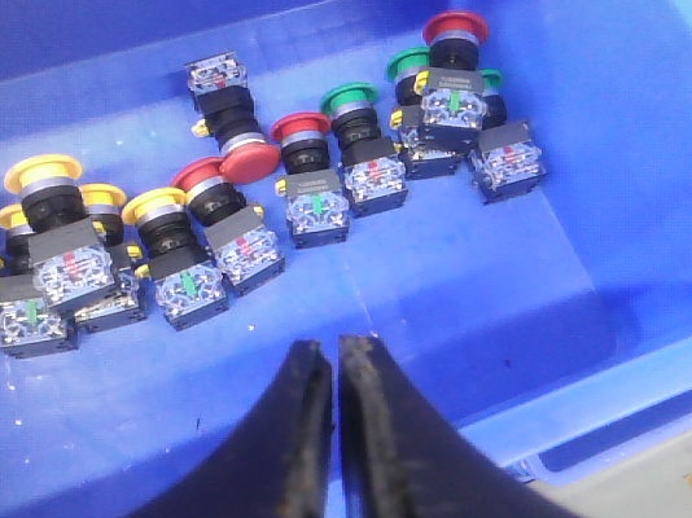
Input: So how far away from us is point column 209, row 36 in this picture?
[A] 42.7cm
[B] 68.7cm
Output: [A] 42.7cm
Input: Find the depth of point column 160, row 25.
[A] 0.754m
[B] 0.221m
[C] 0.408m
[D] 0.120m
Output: [C] 0.408m
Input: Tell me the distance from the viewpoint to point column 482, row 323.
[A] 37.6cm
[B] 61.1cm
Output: [A] 37.6cm
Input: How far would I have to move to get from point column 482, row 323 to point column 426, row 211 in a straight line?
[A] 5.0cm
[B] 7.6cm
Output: [B] 7.6cm
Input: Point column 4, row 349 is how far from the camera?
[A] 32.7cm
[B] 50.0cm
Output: [A] 32.7cm
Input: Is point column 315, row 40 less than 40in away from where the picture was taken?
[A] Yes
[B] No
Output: [A] Yes
